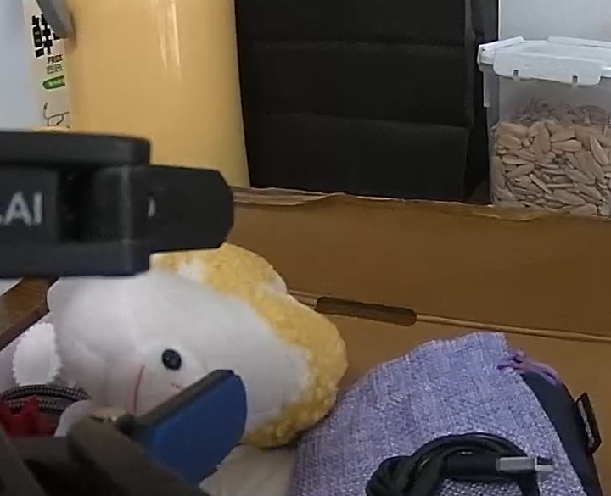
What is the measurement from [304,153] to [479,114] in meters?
0.15

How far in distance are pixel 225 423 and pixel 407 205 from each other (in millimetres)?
206

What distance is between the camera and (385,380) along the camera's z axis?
24.7 cm

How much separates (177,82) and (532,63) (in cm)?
24.6

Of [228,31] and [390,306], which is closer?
[390,306]

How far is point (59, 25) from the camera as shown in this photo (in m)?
0.40

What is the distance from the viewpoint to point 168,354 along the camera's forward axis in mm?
186

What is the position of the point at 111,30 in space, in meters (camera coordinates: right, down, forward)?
(-0.140, -0.146, 0.406)

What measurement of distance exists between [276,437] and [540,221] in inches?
6.22

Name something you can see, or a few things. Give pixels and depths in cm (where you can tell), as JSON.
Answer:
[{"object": "plush", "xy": [198, 320], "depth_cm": 19.9}, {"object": "coiled black cable", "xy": [452, 488]}, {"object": "pouch", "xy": [436, 377], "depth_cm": 23.4}]

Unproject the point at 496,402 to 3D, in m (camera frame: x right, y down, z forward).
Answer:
(0.066, 0.055, 0.212)

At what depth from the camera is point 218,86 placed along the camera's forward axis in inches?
17.84

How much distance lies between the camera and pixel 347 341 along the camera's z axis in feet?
1.08

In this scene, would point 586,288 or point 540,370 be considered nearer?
point 540,370

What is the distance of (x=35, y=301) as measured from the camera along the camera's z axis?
32.4cm

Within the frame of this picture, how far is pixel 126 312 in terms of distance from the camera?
0.19 meters

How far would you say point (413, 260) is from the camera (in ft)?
1.05
